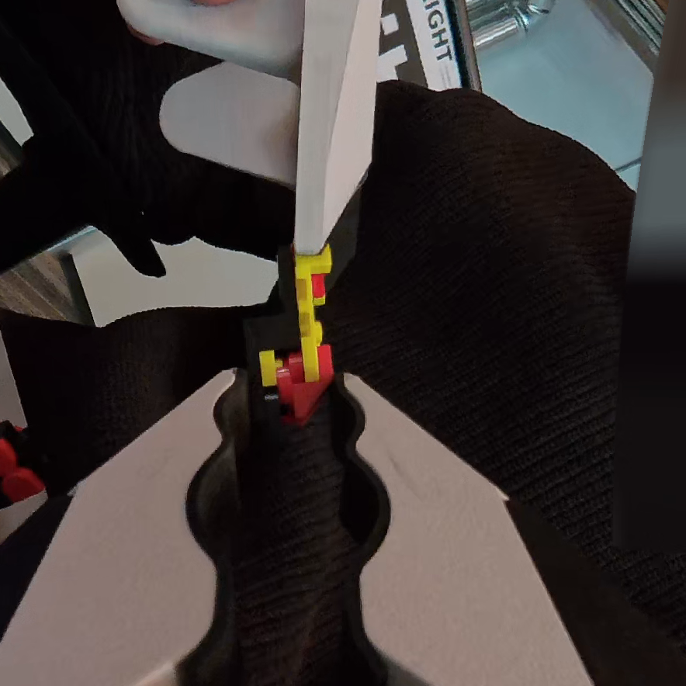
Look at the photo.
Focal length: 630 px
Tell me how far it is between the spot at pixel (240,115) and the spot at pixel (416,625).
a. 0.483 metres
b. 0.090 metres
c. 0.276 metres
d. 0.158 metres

d

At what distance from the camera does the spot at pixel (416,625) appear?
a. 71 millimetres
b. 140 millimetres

a

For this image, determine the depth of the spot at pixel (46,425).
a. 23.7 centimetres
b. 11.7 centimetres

a

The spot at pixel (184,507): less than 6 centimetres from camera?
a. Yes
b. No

b

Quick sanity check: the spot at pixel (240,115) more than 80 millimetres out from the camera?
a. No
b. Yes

b

